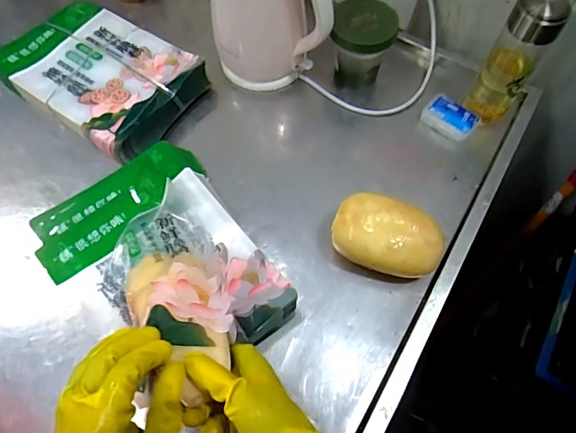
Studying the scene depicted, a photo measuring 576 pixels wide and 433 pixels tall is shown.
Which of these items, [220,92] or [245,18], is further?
[220,92]

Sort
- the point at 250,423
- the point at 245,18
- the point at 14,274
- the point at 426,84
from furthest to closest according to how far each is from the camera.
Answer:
1. the point at 426,84
2. the point at 245,18
3. the point at 14,274
4. the point at 250,423

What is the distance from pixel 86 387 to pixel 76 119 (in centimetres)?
45.6

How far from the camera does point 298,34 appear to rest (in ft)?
2.073

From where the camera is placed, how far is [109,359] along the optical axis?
32.1 cm

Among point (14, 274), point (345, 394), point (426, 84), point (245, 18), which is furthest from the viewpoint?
point (426, 84)

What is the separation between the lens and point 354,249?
1.688 ft

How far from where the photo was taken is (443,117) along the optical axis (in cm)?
65.2

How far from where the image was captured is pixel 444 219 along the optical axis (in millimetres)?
597

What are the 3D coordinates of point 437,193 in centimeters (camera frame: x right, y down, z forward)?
(22.0, -3.4, 61.4)

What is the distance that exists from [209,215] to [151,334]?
8.90 inches

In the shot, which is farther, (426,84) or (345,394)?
(426,84)

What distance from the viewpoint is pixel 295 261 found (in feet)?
1.858

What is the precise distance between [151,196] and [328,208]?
245 mm

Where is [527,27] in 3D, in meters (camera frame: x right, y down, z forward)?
(0.305, -0.240, 0.518)

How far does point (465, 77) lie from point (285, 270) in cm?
45.6

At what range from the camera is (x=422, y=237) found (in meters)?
0.506

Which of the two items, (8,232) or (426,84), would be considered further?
(426,84)

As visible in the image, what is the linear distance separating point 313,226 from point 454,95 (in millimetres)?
342

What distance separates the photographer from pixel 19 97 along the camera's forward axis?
69.6cm

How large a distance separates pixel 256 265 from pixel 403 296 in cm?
19.6

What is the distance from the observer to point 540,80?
0.682 m

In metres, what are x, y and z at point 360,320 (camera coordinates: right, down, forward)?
(0.093, 0.132, 0.540)
